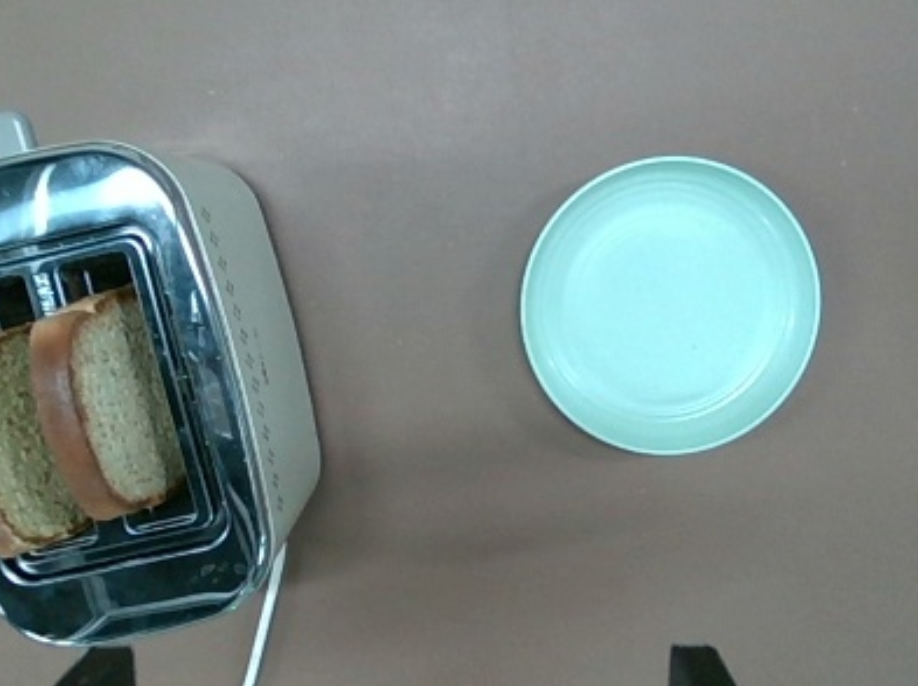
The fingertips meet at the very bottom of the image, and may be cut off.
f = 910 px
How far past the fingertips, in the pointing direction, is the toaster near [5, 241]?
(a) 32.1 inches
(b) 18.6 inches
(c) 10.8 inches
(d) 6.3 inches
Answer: (c) 10.8 inches
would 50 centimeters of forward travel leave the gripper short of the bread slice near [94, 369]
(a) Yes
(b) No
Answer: (b) No
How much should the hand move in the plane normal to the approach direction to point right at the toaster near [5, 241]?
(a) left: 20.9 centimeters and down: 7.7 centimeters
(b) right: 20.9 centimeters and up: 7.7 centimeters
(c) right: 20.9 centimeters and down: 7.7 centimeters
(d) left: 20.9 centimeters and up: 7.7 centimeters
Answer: (d) left: 20.9 centimeters and up: 7.7 centimeters
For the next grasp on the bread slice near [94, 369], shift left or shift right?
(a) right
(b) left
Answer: (b) left
